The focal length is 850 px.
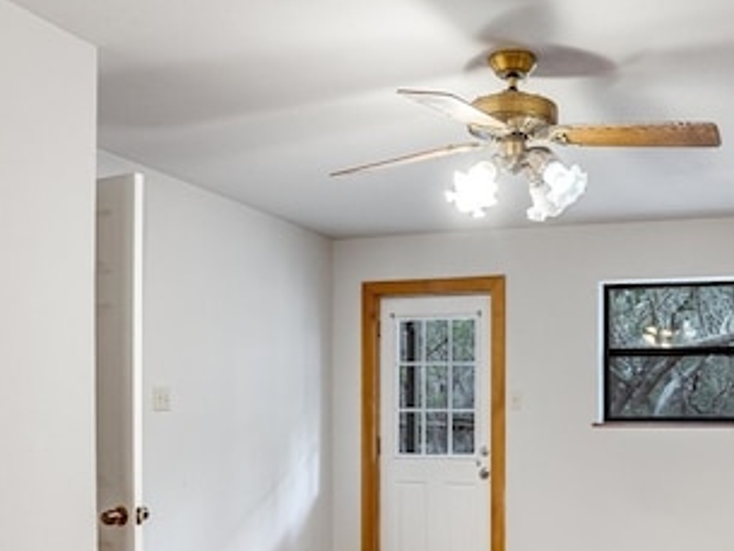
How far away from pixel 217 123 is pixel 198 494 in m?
1.85

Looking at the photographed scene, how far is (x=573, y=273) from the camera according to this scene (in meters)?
5.05

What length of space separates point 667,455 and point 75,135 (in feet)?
11.5

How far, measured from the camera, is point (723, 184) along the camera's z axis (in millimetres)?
4027

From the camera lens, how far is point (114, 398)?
289cm

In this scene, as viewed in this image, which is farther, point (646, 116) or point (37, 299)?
point (646, 116)

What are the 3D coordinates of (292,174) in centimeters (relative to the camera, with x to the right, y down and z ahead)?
(-33, -45, 420)

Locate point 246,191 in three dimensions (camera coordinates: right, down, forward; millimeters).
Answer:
(-579, -403, 4557)

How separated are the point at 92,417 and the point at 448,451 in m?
2.94

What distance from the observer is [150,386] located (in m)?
4.11

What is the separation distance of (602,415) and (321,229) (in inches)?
81.1

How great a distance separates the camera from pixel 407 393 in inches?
215

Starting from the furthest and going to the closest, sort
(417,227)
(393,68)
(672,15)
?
1. (417,227)
2. (393,68)
3. (672,15)

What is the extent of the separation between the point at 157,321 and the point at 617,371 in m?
2.62

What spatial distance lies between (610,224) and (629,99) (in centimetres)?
205

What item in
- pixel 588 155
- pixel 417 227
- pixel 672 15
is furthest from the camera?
pixel 417 227

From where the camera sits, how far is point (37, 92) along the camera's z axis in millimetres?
2722

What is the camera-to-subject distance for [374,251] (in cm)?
563

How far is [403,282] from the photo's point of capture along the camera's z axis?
5.49 metres

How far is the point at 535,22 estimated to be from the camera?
8.15 ft

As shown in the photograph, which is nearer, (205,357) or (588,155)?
(588,155)

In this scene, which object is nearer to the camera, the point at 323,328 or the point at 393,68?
the point at 393,68

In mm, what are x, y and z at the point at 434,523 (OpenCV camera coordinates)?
(417, 1556, 5230)
